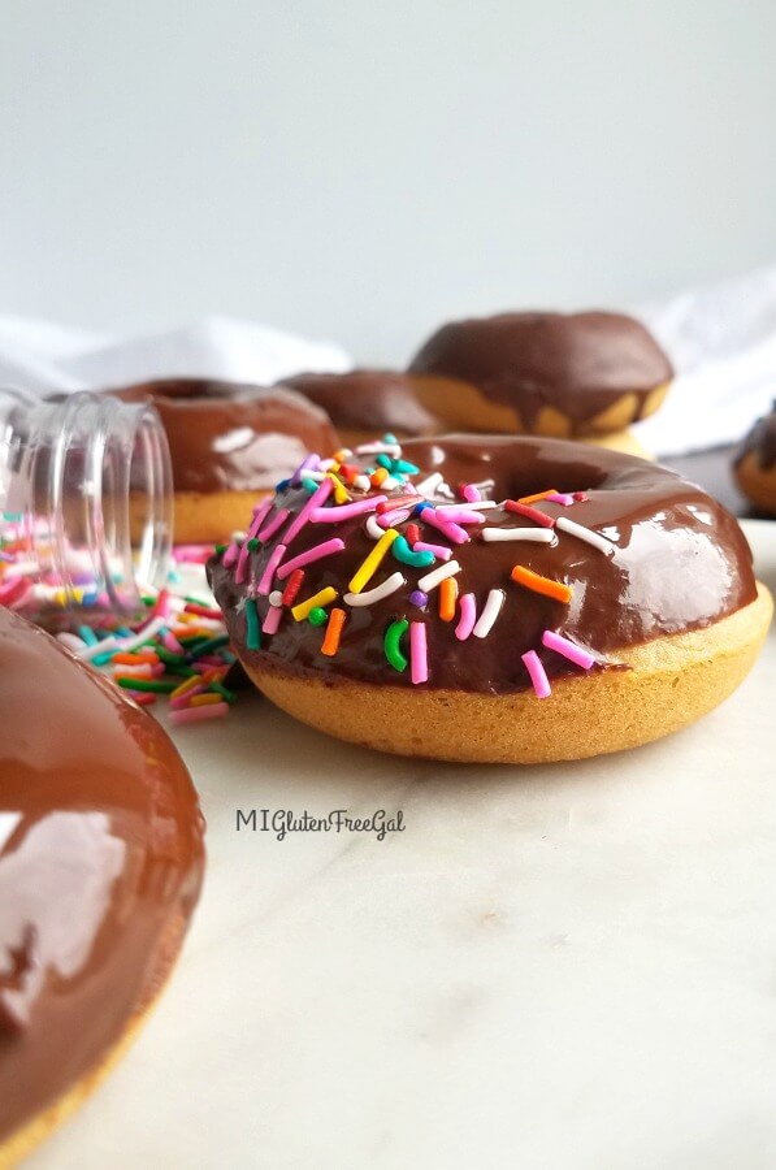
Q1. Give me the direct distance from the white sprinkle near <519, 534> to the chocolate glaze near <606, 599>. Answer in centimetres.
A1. about 1.4 cm

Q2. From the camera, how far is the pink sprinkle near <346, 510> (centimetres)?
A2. about 27.1 cm

